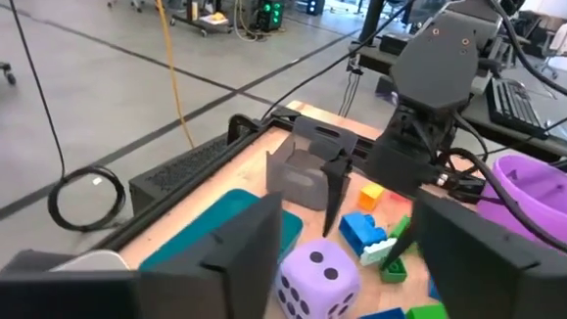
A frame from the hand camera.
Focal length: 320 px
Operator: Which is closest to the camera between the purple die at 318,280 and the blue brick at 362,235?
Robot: That would be the purple die.
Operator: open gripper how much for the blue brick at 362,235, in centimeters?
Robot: I'd estimate 5.4 centimeters.
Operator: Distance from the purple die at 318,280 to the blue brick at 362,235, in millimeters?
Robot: I get 152 millimeters.
